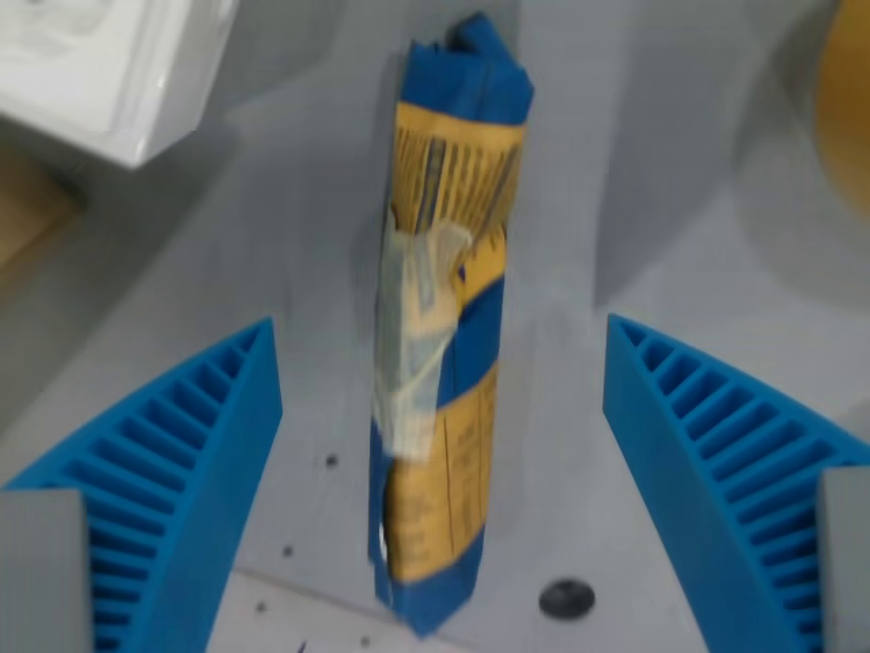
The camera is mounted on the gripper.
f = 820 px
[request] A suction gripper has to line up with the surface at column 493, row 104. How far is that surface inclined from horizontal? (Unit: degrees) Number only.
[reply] 3
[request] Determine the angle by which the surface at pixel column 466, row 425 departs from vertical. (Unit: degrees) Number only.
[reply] 41
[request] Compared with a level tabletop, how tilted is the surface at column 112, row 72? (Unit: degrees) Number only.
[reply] 5
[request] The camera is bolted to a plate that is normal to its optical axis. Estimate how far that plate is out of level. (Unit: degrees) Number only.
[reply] 25
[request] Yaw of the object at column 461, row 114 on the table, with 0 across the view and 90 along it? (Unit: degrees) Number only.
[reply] 87
